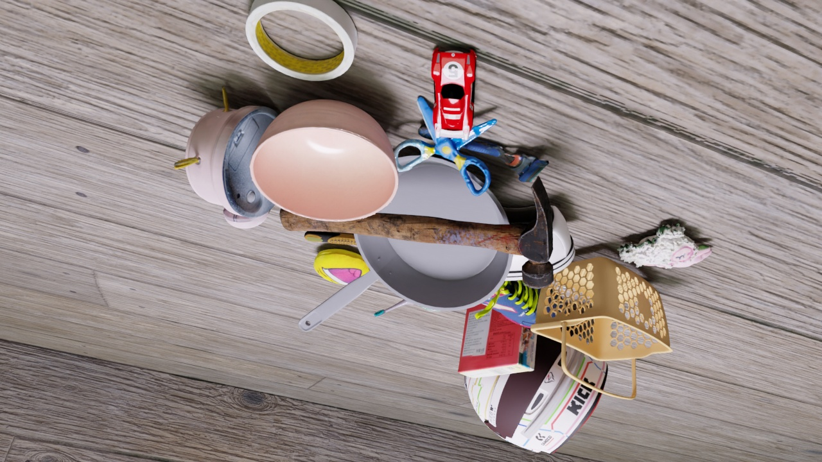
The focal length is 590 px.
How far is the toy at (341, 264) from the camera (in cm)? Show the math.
Opposite edges: (316, 255), (368, 271)
Real span parallel to the image plane ~ 9.0 cm
Apparent span = sqrt((368 - 316)**2 + (271 - 255)**2) = 54 px
Distance = focal length * real span / apparent span = 590 * 9.0 / 54 = 98.3 cm
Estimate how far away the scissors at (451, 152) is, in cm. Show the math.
Opposite edges: (394, 149), (491, 180)
Real span parallel to the image plane ~ 10.5 cm
Apparent span = sqrt((491 - 394)**2 + (180 - 149)**2) = 102 px
Distance = focal length * real span / apparent span = 590 * 10.5 / 102 = 60.7 cm
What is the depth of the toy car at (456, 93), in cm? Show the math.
Opposite edges: (454, 50), (450, 138)
Real span parallel to the image plane ~ 8.0 cm
Apparent span = sqrt((454 - 450)**2 + (138 - 50)**2) = 88 px
Distance = focal length * real span / apparent span = 590 * 8.0 / 88 = 53.6 cm
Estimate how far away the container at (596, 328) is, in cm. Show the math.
Opposite edges: (563, 270), (670, 352)
Real span parallel to the image plane ~ 19.0 cm
Apparent span = sqrt((670 - 563)**2 + (352 - 270)**2) = 135 px
Distance = focal length * real span / apparent span = 590 * 19.0 / 135 = 83.0 cm
